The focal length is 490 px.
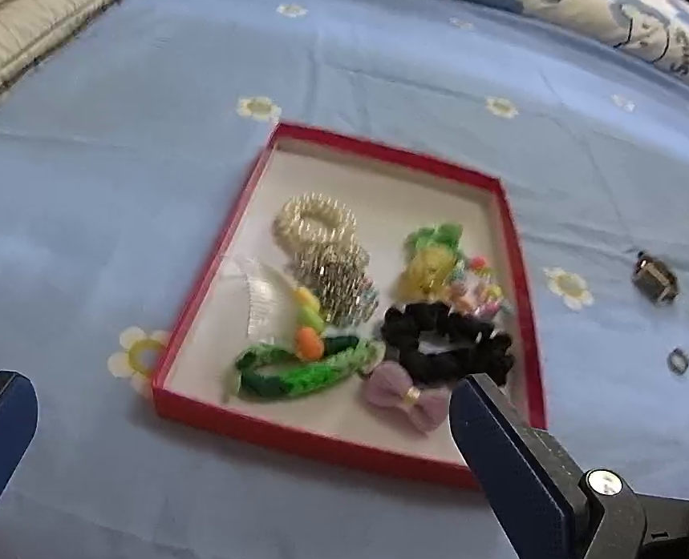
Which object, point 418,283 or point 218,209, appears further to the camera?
point 218,209

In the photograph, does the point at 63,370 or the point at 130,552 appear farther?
the point at 63,370

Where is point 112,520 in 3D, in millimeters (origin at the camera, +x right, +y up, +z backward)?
(-103, -119, -197)

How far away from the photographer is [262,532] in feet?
0.703

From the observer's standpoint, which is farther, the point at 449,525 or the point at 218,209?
the point at 218,209

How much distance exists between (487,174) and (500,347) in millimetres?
194

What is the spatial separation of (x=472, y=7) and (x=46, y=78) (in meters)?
0.795

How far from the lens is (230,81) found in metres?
0.502

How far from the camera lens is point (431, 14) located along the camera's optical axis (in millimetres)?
802

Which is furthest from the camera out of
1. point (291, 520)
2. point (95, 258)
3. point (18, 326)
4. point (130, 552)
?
point (95, 258)

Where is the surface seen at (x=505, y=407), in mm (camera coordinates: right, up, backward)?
(36, -28, -101)

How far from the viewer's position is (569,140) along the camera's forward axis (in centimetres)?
57.9

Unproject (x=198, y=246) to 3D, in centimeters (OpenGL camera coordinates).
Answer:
(-10.1, 2.3, -33.2)

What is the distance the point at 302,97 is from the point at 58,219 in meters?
0.296

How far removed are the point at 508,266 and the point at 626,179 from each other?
12.35 inches

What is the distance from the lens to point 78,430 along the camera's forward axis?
22.0 centimetres

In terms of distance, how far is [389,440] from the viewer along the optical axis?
0.265 meters

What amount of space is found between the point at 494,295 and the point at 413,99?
11.84 inches

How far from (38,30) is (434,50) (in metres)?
0.554

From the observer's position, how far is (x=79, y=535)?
0.187m

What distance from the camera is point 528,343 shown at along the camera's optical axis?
1.022 ft

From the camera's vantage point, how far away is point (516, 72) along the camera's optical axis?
69.5 centimetres

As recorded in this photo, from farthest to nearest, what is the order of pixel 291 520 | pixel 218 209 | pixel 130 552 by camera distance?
pixel 218 209
pixel 291 520
pixel 130 552
